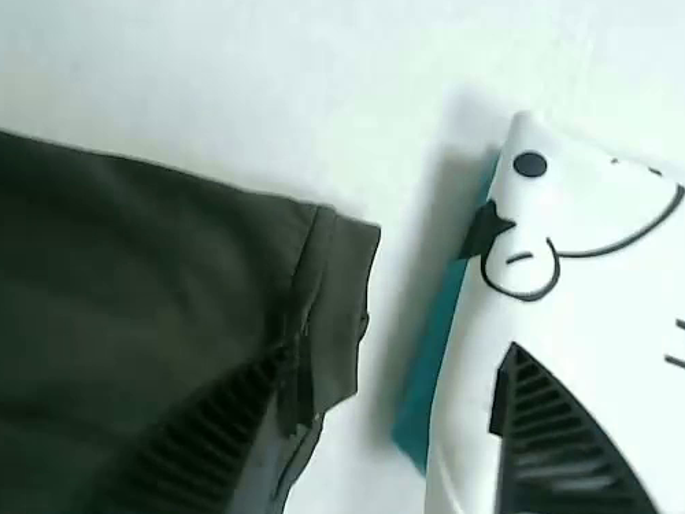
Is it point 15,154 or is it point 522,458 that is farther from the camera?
point 15,154

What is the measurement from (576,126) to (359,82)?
0.294ft

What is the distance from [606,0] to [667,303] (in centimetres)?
12.8

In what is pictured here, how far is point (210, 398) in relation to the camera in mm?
110

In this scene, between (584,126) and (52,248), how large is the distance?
20.8cm

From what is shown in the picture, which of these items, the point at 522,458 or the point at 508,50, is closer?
the point at 522,458

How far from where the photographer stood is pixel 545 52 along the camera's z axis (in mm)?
254

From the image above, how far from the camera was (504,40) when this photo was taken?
0.25 m

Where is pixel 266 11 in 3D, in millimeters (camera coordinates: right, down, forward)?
(-29, -94, 238)

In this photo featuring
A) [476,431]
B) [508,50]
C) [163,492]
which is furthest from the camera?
[508,50]

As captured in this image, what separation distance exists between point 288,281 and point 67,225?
0.258 ft

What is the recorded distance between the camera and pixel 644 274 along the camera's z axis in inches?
8.42

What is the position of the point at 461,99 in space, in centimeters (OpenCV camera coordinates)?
(4.7, -6.2, 24.9)

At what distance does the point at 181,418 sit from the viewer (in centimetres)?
10.3

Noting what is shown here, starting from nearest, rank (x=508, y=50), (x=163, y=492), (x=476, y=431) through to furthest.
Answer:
(x=163, y=492), (x=476, y=431), (x=508, y=50)

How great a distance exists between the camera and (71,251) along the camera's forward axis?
0.21 m

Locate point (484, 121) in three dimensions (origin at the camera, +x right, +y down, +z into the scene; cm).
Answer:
(5.6, -5.4, 25.0)

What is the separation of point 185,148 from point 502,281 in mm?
124

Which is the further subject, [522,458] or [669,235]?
[669,235]

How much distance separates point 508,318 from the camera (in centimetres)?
20.7

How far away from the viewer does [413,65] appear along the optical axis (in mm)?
246

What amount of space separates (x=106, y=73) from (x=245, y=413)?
0.17 meters

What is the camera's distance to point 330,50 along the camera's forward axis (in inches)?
9.51
